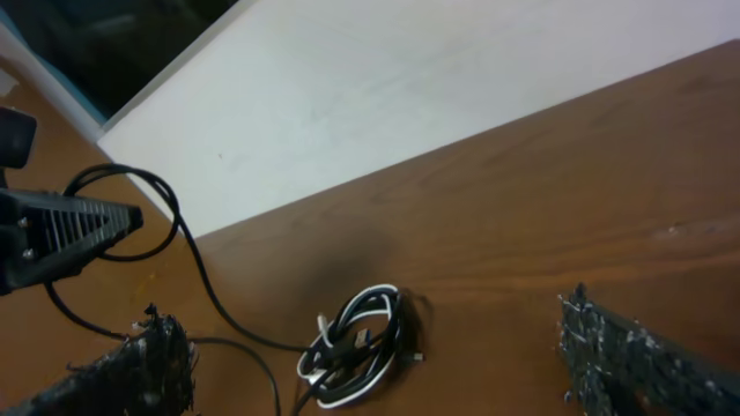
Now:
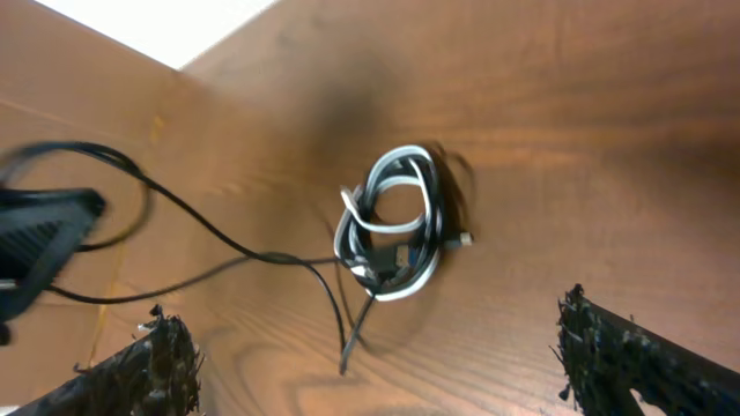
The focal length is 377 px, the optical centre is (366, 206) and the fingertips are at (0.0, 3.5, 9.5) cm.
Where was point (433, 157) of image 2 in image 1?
[401, 295]
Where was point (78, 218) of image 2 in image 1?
[119, 221]
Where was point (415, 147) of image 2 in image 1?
[388, 285]
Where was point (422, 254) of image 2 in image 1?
[377, 358]
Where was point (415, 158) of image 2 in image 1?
[386, 292]
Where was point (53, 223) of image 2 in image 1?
[100, 218]
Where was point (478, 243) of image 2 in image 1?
[428, 360]
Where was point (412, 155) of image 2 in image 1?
[385, 290]
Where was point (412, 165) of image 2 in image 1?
[383, 297]
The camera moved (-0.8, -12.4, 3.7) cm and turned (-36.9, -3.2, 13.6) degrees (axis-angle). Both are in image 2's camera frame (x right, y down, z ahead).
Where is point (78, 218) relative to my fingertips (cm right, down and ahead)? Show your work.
Match in image 1: (119, 221)
Lens distortion: small
Without the rotation = (119, 221) rotated by (36.9, 3.2, -13.6) degrees = (95, 24)
Shift in y = 24 - 218 = -194 px
Pixels from centre = 24 - 206 = -182 px
Depth = (focal length * move down - pixels from centre * move ahead) / shift = (377 * (-12.4) - (-182) * 3.7) / (-194) = (-4674.8 - (-673.4)) / (-194) = -4001.4 / (-194) = 20.6 cm
Right of the camera ≈ -16.0 cm
Down from the camera ≈ 0.7 cm
Offset = (right, down, depth) - fingertips = (-16.0, 0.7, 20.6) - (0.0, 3.5, 9.5) = (-16.0, -2.8, 11.1) cm
Would the fingertips close on that exact spot? no
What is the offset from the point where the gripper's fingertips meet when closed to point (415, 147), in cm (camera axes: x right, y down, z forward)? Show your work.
Match in image 1: (388, 285)
Lens distortion: small
Without the rotation = (388, 285) rotated by (36.9, 3.2, -13.6) degrees = (401, 20)
Shift in y = 20 - 147 = -127 px
Pixels from centre = 20 - 206 = -186 px
Depth = (focal length * move down - pixels from centre * move ahead) / shift = (377 * (-12.4) - (-186) * 3.7) / (-127) = (-4674.8 - (-688.2)) / (-127) = -3986.6 / (-127) = 31.4 cm
Right of the camera = (x - centre x) * depth / focal length = (415 - 366) * 31.4 / 377 = 4.1 cm
Down from the camera = (y - centre y) * depth / focal length = (147 - 206) * 31.4 / 377 = -4.9 cm
Offset = (right, down, depth) - fingertips = (4.1, -4.9, 31.4) - (0.0, 3.5, 9.5) = (4.1, -8.4, 21.9) cm
Would the fingertips close on that exact spot? no
